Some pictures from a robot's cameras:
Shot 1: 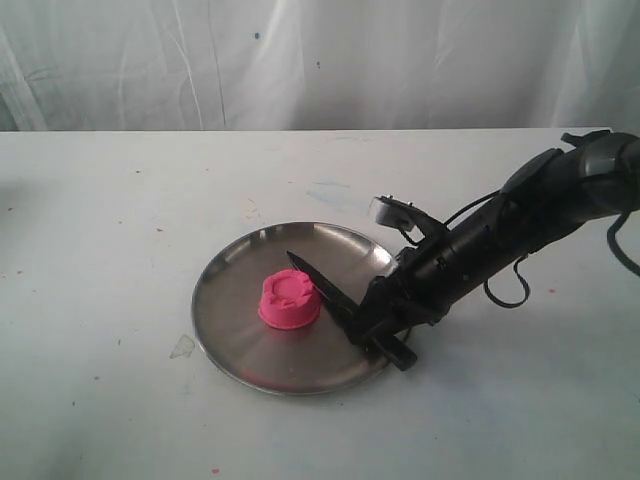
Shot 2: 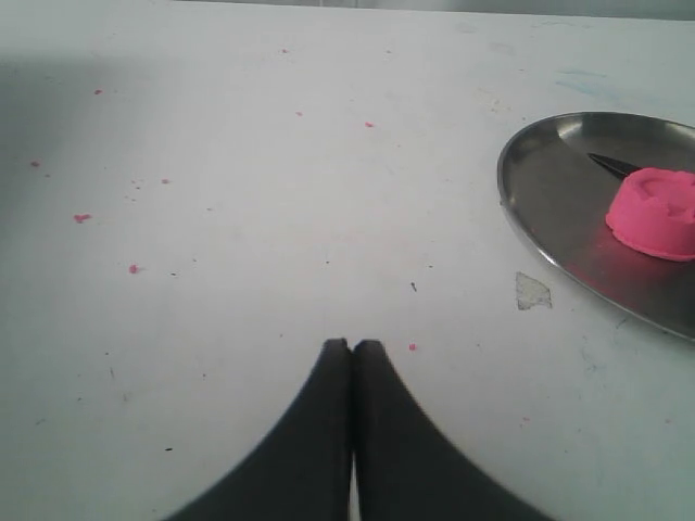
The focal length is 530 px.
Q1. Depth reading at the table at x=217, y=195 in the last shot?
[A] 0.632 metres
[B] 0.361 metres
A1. B

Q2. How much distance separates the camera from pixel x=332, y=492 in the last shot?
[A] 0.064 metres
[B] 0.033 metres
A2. A

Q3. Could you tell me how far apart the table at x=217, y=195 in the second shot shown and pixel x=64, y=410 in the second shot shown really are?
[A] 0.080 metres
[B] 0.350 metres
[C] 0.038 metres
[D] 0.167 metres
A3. D

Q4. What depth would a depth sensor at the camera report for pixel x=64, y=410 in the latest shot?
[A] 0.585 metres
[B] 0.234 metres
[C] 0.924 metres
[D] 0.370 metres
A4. B

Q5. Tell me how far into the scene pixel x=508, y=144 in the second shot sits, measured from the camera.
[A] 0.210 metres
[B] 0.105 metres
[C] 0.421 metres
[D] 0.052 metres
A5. C

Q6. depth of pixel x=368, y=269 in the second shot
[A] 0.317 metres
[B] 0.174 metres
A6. A

